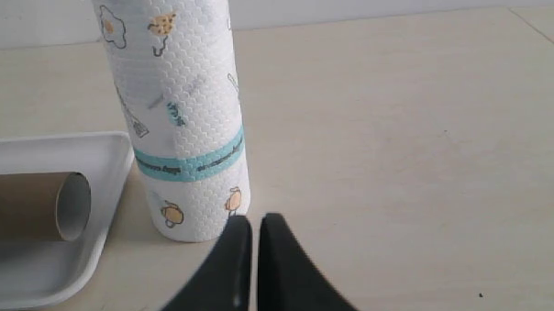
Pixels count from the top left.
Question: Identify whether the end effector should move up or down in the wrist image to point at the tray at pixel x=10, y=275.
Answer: Down, in its own frame.

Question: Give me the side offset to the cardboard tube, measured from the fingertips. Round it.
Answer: 17 cm left, more or less.

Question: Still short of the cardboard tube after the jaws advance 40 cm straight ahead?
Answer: nope

